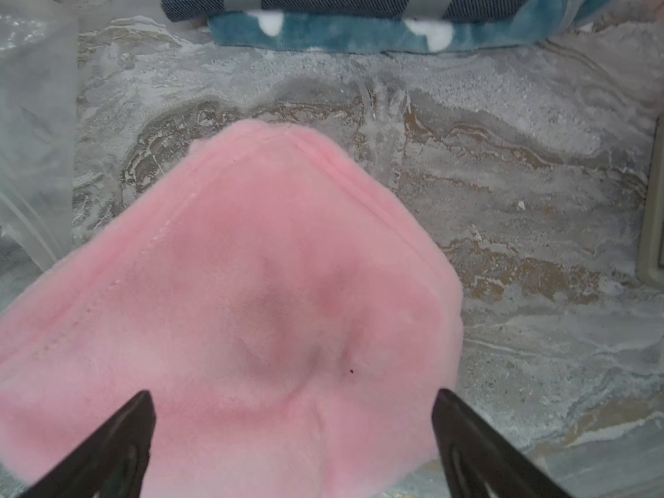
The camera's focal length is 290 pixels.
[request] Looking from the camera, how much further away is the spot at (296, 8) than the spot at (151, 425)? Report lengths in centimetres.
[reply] 14.2 cm.
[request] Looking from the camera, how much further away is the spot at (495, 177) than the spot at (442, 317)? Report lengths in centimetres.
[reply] 9.6 cm.
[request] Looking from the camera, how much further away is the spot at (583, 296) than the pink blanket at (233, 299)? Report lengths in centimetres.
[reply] 8.1 cm.
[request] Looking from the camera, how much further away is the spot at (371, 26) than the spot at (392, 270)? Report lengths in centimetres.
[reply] 9.1 cm.
